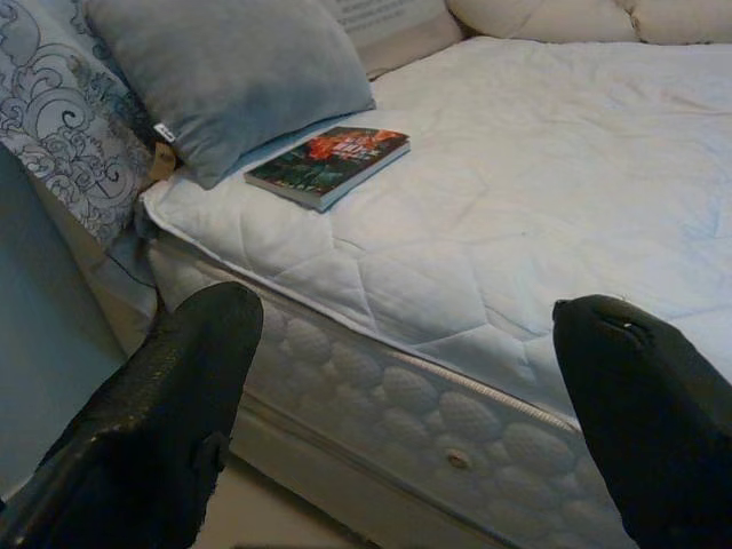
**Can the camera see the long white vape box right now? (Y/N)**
N

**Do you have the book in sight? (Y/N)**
Y

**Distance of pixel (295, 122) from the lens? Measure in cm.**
73.9 cm

